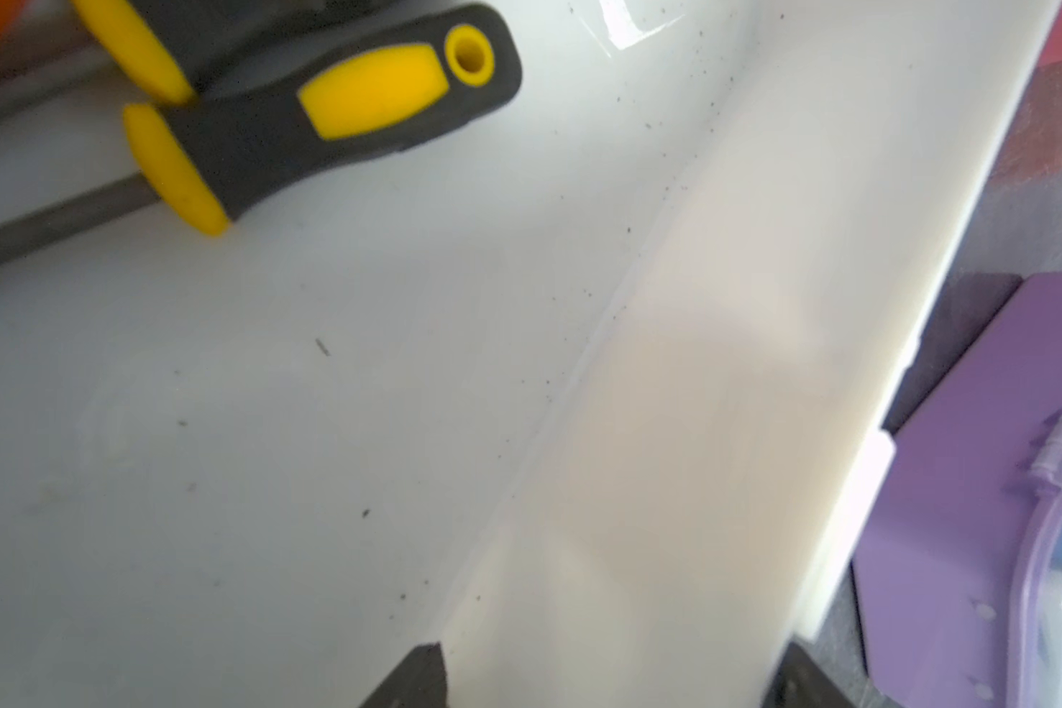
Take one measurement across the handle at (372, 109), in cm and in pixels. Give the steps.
Physical size ≈ 6.5 cm
Edge pixels: (147, 178), (521, 64)
Size in pixels = √((521 - 147)² + (178 - 64)²) = 391 px
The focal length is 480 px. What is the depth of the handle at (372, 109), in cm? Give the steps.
Depth = focal length · physical size / size in pixels = 480 · 6.5 / 391 = 8.0 cm
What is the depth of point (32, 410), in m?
0.073
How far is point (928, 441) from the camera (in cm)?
23.6
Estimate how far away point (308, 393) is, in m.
0.095
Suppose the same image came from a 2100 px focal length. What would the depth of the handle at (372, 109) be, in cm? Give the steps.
Depth = focal length · physical size / size in pixels = 2100 · 6.5 / 391 = 34.9 cm
